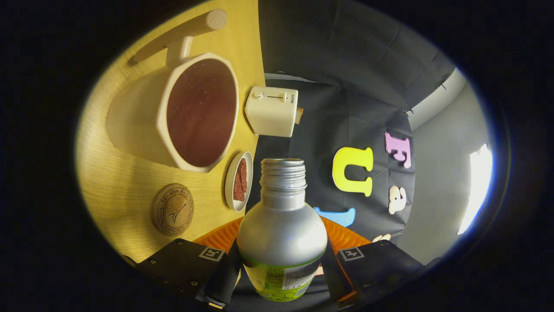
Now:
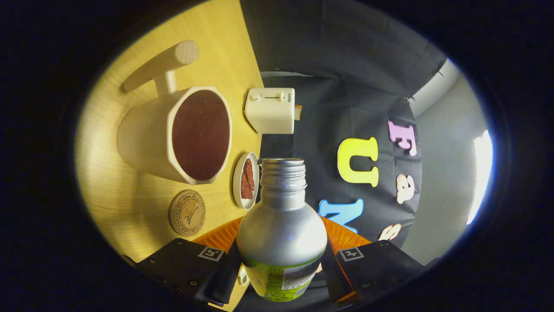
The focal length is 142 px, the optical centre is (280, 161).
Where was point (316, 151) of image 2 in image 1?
[311, 157]
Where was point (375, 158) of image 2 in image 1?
[369, 169]
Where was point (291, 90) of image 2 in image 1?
[295, 91]
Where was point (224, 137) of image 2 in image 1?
[228, 119]
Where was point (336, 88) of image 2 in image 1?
[336, 96]
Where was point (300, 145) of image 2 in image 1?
[295, 151]
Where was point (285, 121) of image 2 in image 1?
[285, 123]
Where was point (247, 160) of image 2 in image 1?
[242, 160]
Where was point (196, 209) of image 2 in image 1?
[184, 206]
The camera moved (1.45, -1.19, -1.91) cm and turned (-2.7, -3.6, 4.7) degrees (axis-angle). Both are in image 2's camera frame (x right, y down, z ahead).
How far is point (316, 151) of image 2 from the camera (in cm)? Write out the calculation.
Same point in image 1: (311, 157)
Lens distortion: small
Without the rotation = (311, 157) rotated by (2.7, 3.6, -4.7) degrees = (320, 147)
Disparity in x = 320 - 316 = 4 px, too small to triangulate
Estimated depth ~ 73.7 cm
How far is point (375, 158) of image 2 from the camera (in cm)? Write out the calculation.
Same point in image 1: (369, 169)
Lens distortion: too large to triangulate
Estimated depth ~ 73.5 cm
